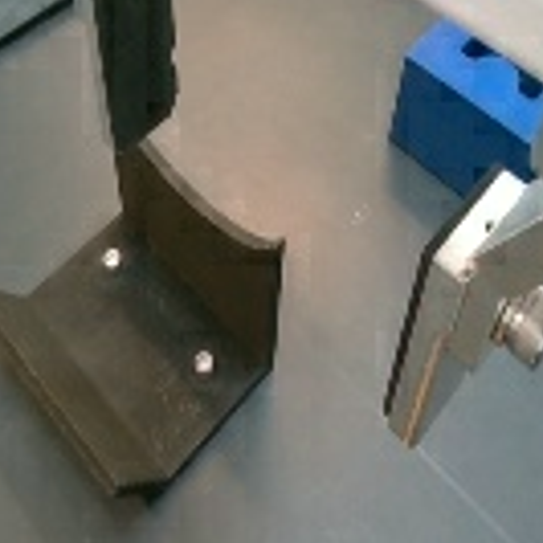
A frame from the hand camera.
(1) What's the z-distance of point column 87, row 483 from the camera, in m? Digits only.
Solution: 0.303
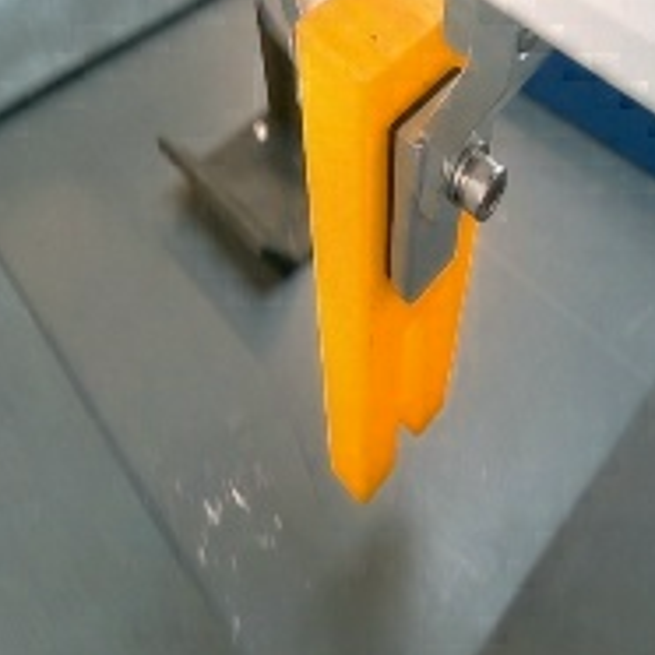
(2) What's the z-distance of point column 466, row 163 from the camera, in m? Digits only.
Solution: 0.116
